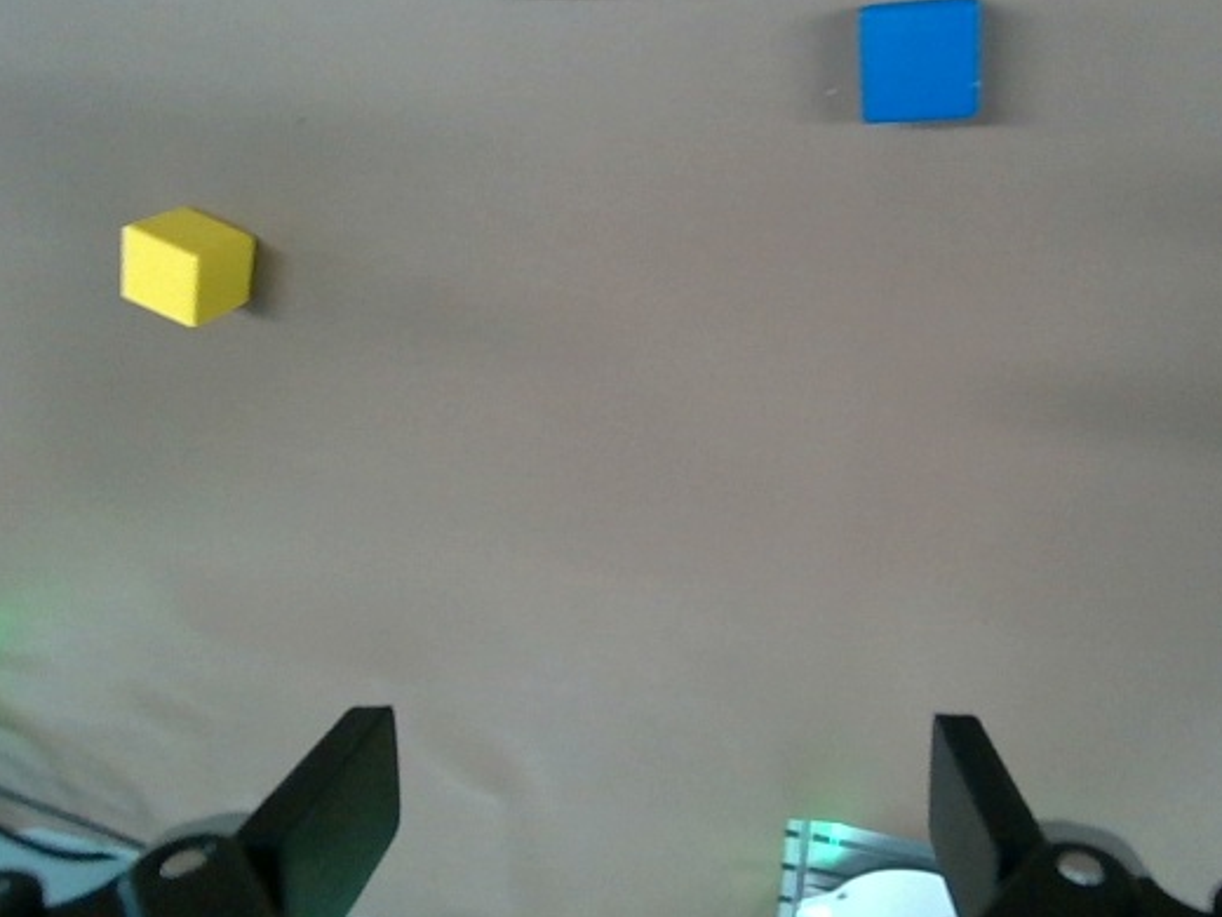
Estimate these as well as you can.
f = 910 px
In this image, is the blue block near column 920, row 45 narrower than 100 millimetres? Yep.
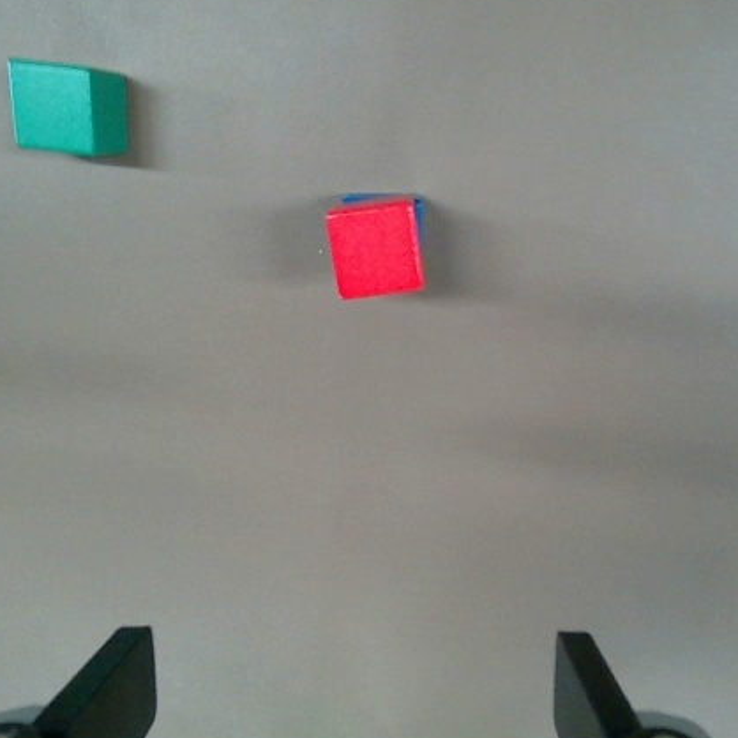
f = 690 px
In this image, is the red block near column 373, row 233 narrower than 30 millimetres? Nope.
